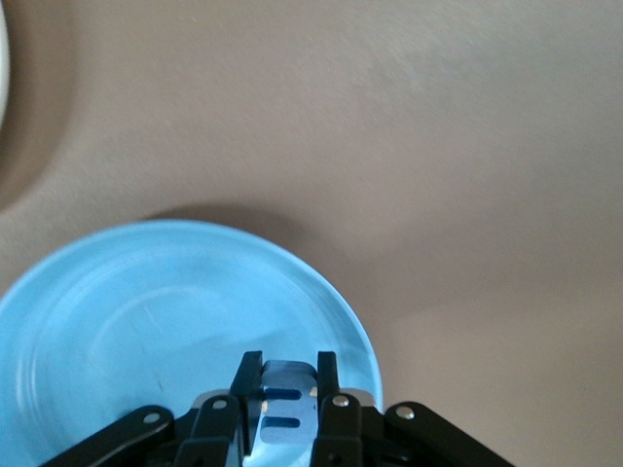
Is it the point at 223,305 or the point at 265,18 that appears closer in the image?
the point at 265,18

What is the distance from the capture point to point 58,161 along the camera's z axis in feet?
0.594

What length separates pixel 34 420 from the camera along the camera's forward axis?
0.194 meters

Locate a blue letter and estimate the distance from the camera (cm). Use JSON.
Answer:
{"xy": [286, 407], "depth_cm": 14.3}

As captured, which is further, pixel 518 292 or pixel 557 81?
pixel 518 292

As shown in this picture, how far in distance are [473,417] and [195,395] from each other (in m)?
0.168

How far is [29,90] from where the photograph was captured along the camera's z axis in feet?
0.569

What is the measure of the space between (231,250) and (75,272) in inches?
2.93

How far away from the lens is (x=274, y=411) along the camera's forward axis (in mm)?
144

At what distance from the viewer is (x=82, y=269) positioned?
0.585 feet

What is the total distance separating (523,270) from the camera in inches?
8.30

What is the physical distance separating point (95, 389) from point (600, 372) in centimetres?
29.6

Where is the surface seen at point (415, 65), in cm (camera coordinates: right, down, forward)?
(4.9, -8.2, 18.2)

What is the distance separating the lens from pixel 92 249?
0.171 m

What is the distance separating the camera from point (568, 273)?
0.213m

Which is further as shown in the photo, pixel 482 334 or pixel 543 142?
pixel 482 334

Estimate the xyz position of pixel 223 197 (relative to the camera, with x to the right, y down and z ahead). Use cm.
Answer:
(-4.6, -1.9, 19.0)
